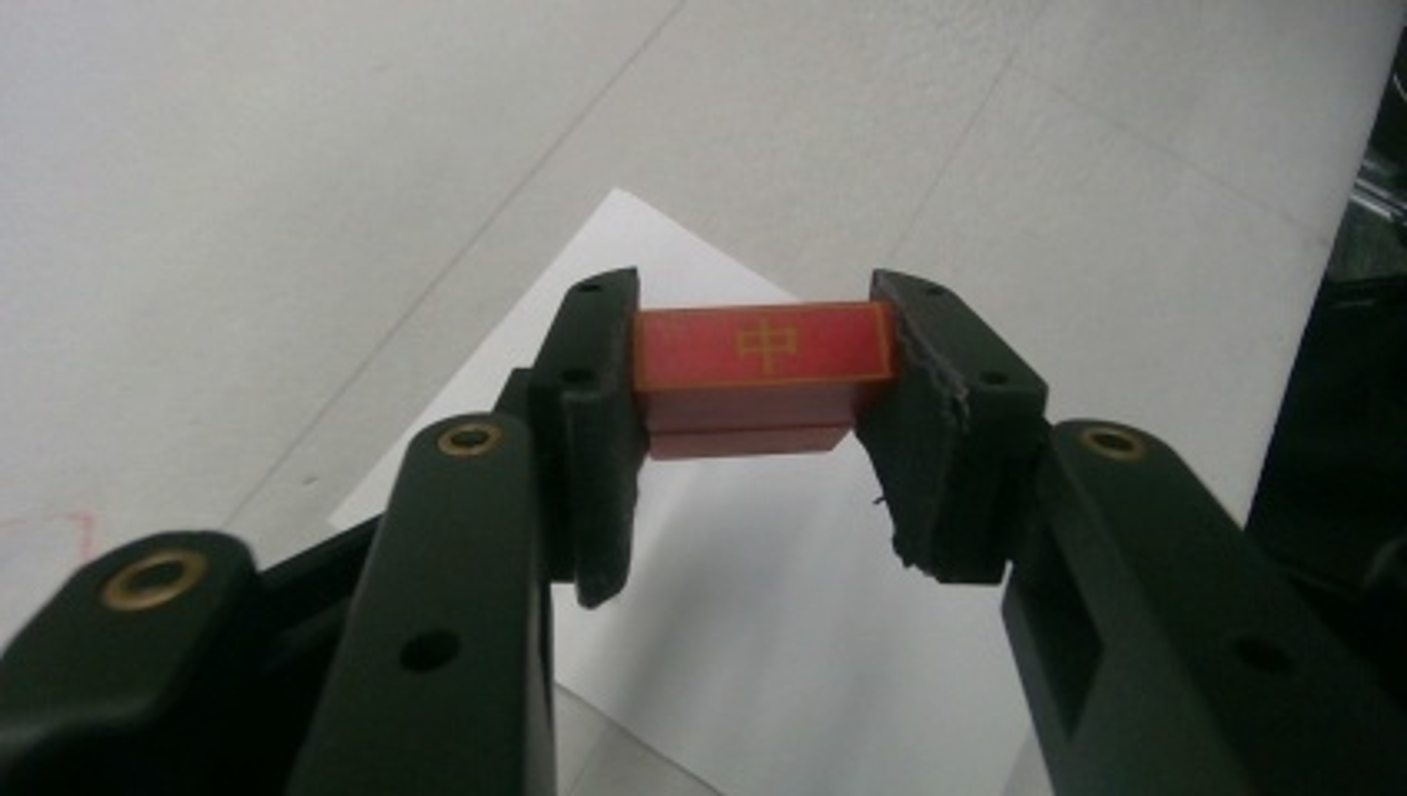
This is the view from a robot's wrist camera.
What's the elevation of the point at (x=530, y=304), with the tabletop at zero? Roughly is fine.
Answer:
0 cm
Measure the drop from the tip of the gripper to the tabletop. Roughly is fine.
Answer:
6 cm
